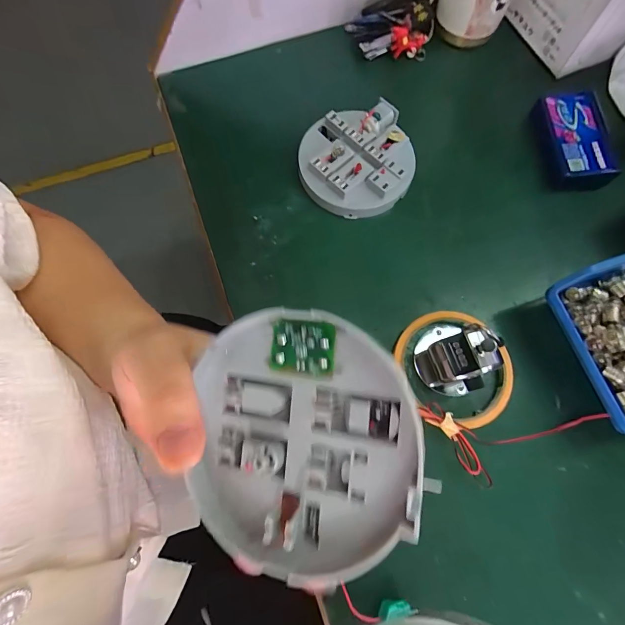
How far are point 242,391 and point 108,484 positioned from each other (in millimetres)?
128

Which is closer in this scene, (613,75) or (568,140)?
(568,140)

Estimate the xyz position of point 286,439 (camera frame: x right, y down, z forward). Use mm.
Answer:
(-11, 56, 154)

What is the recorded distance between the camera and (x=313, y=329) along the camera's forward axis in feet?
0.492

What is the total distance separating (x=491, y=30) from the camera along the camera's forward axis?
1.170 ft

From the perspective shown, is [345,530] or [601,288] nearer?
[345,530]

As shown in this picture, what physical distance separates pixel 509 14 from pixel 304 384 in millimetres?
458

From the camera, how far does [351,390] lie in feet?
0.481

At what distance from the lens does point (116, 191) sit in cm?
136.9

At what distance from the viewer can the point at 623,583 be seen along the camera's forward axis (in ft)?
0.767

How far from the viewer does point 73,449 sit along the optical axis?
0.645 feet

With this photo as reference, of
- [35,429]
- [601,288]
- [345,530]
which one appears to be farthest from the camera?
[601,288]

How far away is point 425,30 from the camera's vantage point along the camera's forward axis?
35.8cm

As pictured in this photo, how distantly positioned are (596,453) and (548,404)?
45mm

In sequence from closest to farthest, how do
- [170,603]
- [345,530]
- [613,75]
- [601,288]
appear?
1. [345,530]
2. [601,288]
3. [170,603]
4. [613,75]

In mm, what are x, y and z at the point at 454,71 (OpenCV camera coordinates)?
(158, -268, 388)

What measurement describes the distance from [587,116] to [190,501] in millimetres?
516

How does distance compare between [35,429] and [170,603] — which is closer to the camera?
[35,429]

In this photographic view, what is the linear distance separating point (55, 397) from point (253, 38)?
380mm

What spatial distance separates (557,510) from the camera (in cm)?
24.7

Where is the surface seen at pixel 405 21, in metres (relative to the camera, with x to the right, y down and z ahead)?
(0.093, -0.290, 0.348)

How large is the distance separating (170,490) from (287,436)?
234mm

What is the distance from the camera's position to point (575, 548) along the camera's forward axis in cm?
24.0
